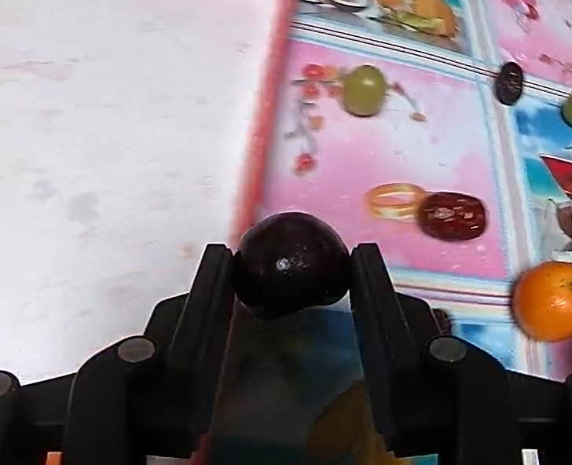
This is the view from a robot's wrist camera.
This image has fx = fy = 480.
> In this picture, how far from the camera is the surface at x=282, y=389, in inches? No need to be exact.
Around 7 inches.
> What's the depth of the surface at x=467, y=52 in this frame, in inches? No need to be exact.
It's 11 inches away.
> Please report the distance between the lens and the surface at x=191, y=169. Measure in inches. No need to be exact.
Depth: 8 inches.
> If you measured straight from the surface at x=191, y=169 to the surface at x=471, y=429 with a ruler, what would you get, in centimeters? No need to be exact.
I get 17 centimeters.
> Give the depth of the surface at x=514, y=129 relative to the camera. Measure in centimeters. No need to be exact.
About 26 centimeters from the camera.
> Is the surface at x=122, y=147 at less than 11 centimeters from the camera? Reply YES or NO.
NO
